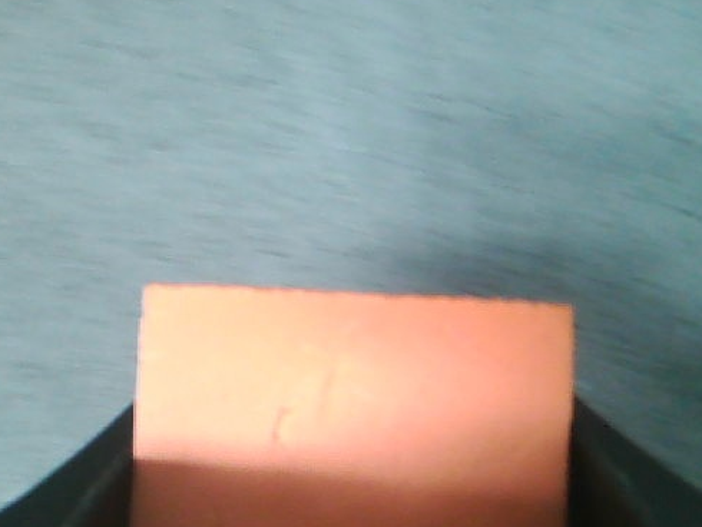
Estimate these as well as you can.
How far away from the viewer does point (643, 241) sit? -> 23.4 centimetres
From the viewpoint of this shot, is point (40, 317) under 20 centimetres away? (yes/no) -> no
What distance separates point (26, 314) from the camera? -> 25.0 centimetres
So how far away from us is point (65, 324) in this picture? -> 24.8 centimetres
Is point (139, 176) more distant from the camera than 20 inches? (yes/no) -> no
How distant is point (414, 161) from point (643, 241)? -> 8.0 centimetres
